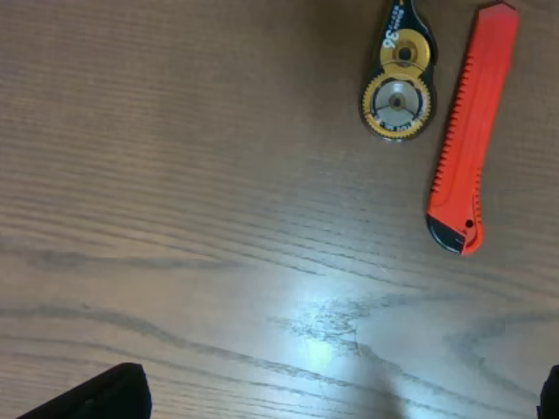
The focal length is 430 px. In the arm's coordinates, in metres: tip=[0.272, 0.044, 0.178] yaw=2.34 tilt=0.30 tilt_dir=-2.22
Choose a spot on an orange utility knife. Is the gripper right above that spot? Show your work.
Orange utility knife: pixel (455, 222)
Where the gripper would land: (351, 243)
Gap right in the picture: about 0.064 m
Gap up in the picture: about 0.017 m
Picture right, in the arm's axes = (cos(yaw), sin(yaw)) = (cos(2.34), sin(2.34)) = (-0.696, 0.718)
Picture up, in the arm's axes = (-sin(yaw), cos(yaw)) = (-0.718, -0.696)
Move = gap right * picture right + gap up * picture up = 0.064 * (-0.696, 0.718) + 0.017 * (-0.718, -0.696) = (-0.057, 0.034) m
Target = tip + move = (0.272, 0.044) + (-0.057, 0.034) = (0.215, 0.078) m
Distance to move = sqrt((-0.057)^2 + 0.034^2) = 0.066 m
Lined up (within 0.02 m)? 0.066 >= 0.02, so no
